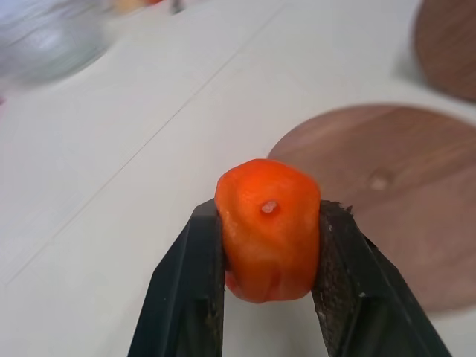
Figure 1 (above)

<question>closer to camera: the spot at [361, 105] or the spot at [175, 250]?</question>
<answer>The spot at [175, 250]</answer>
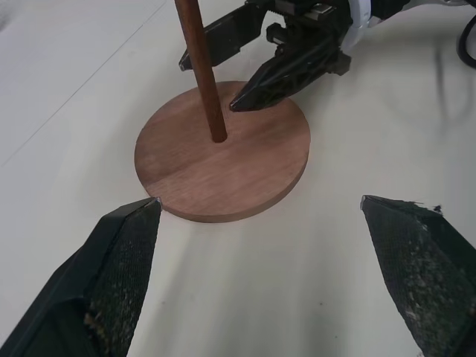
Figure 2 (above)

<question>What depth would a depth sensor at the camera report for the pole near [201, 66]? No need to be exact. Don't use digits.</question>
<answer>One hundred seventy-two millimetres</answer>
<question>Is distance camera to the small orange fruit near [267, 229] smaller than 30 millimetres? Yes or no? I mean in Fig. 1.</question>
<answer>No</answer>
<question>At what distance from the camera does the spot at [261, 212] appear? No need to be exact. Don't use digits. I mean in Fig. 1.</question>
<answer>Seventy-six millimetres</answer>
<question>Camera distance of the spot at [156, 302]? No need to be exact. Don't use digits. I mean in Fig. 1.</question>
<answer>Sixty-one millimetres</answer>
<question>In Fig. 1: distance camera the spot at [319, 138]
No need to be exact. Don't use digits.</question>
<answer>Two hundred five millimetres</answer>
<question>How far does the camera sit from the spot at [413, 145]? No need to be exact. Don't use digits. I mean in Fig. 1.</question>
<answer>One hundred eighty-two millimetres</answer>
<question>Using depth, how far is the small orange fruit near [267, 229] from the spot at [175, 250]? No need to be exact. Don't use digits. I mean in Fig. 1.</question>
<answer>Twenty-three millimetres</answer>
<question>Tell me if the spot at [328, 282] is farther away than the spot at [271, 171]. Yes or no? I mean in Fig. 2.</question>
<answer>No</answer>
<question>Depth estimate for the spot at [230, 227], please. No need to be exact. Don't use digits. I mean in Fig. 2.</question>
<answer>Two hundred five millimetres</answer>
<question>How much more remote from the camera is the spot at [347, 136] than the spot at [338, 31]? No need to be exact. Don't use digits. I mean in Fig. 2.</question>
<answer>Forty-four millimetres</answer>
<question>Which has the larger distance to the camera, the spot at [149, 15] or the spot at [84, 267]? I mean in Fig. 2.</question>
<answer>The spot at [149, 15]</answer>
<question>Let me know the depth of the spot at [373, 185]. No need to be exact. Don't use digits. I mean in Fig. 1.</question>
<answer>One hundred seventy millimetres</answer>
